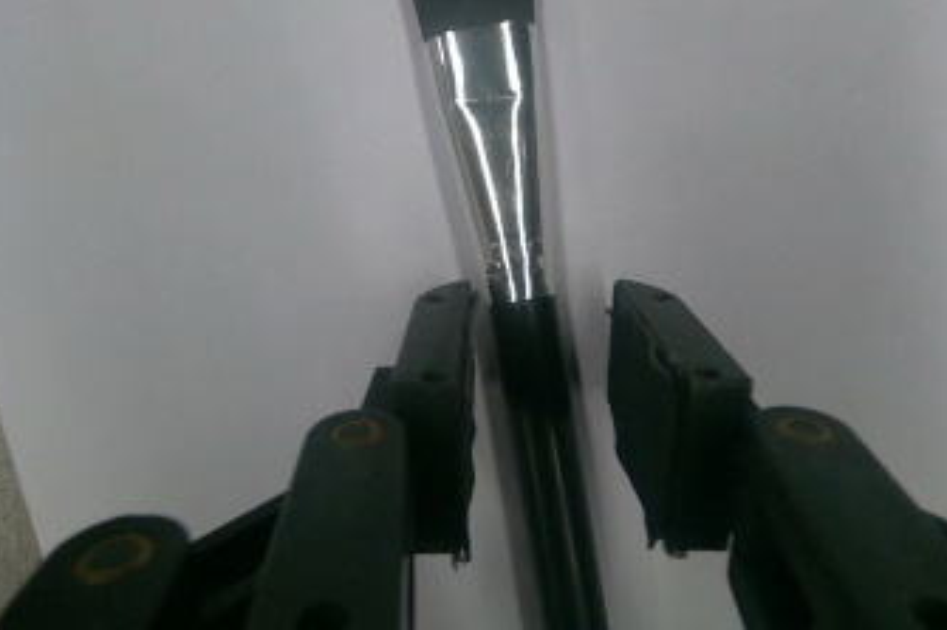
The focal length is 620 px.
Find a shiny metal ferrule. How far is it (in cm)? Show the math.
Location: (479, 55)
Opposite edges: (478, 28), (498, 301)
Span in the image = sqrt((498 - 478)**2 + (301 - 28)**2) = 274 px
True span ~ 4.0 cm
Depth = focal length * true span / span in the image = 620 * 4.0 / 274 = 9.1 cm
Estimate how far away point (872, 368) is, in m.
0.11
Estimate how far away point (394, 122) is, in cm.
11.2
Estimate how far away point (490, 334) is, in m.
0.10
